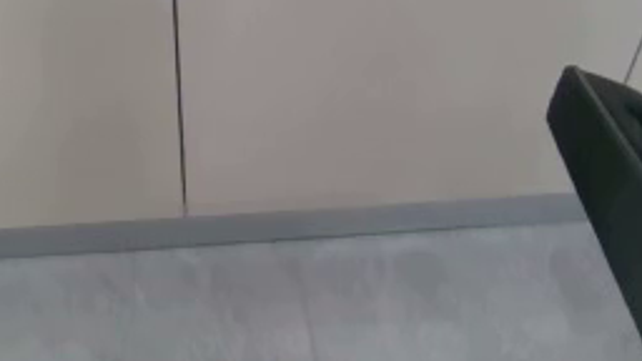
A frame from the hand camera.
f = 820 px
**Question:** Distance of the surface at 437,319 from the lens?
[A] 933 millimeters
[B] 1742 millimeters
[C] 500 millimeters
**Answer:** A

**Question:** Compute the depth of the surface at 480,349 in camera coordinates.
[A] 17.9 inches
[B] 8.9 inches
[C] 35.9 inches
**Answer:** C

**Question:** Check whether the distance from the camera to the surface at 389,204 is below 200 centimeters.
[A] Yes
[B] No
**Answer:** A

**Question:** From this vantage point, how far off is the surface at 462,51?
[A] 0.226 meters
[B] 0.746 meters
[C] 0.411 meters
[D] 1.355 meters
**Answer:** B

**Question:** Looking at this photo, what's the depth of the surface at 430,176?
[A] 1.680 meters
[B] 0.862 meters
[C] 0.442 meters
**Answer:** B

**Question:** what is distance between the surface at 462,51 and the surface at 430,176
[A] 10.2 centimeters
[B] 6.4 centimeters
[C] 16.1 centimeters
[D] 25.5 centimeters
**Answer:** C

